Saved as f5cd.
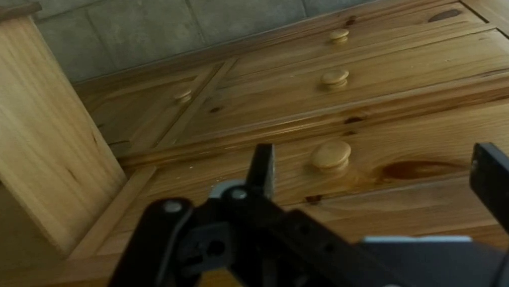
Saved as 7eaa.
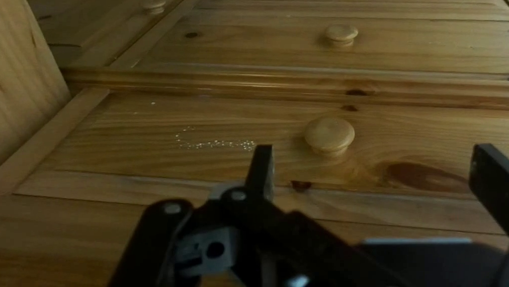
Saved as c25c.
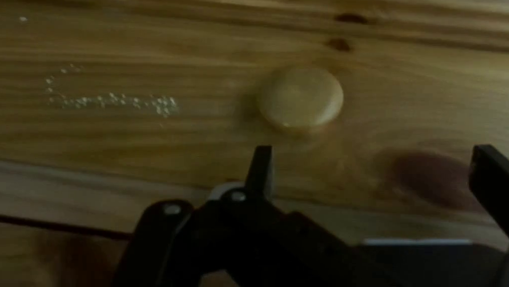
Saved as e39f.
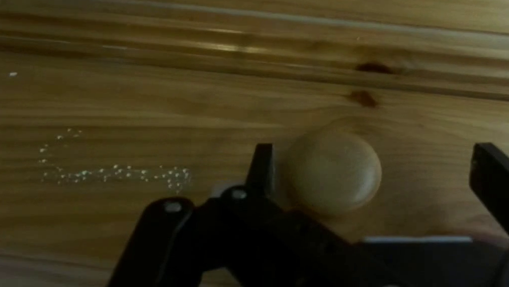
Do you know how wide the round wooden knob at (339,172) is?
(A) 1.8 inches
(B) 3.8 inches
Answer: (A)
